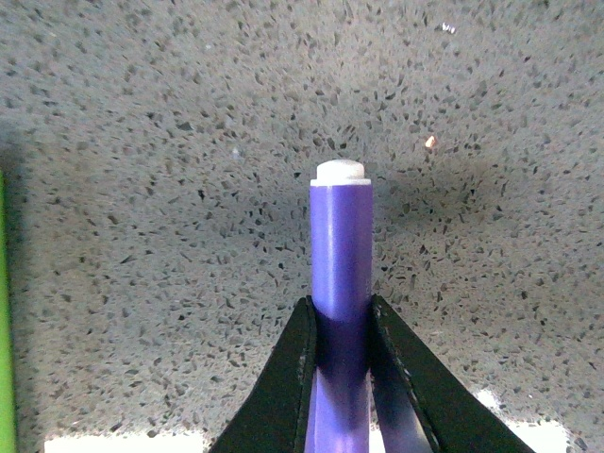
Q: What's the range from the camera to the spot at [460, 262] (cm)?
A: 11.6
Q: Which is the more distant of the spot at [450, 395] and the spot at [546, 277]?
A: spot at [546, 277]
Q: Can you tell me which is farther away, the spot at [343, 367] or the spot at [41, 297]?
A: spot at [41, 297]
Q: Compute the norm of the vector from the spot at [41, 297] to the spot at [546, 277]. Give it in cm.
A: 15.6
